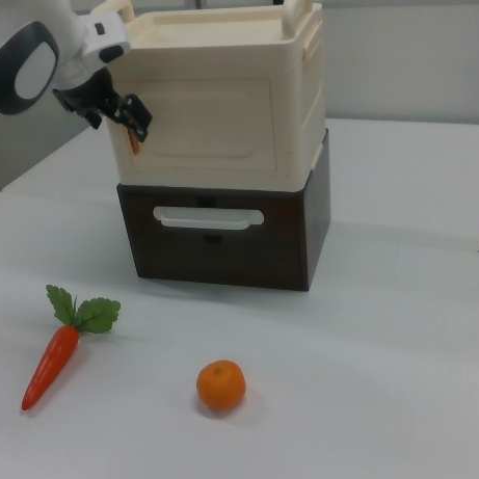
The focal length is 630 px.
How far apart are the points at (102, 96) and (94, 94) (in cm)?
1.6
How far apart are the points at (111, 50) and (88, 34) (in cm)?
3.5
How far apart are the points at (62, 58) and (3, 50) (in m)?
0.104
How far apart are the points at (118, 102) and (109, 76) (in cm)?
3.8
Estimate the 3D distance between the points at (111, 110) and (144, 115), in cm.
5.0
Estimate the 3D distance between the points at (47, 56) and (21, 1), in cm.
6.6
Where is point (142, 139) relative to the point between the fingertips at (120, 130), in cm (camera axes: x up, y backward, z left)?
-1.9, 2.3, -4.0
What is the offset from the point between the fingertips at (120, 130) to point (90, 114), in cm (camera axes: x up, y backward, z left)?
2.3, 0.9, 4.5
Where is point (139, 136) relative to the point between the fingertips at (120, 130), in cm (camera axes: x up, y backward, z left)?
-1.6, 3.4, -3.6
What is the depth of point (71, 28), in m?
0.791
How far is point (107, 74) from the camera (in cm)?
89.5
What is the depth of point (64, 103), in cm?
97.9
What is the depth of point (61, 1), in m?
0.761
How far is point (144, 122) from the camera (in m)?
0.947
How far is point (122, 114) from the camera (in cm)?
94.7
